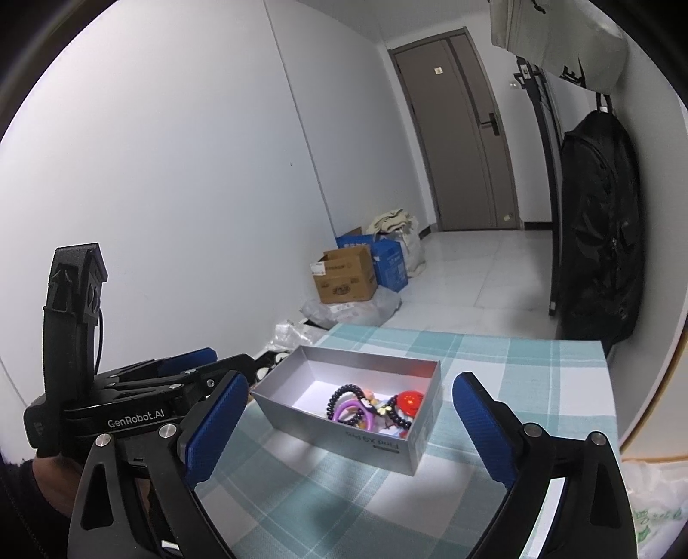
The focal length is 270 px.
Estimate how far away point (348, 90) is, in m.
1.462
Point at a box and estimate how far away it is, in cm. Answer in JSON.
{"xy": [292, 397], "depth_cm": 32.1}
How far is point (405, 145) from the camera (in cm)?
212.5
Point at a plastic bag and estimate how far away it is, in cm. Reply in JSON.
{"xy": [376, 311], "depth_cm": 121.8}
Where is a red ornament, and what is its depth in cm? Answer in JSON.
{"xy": [409, 400], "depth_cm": 25.2}
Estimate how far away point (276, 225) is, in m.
1.167
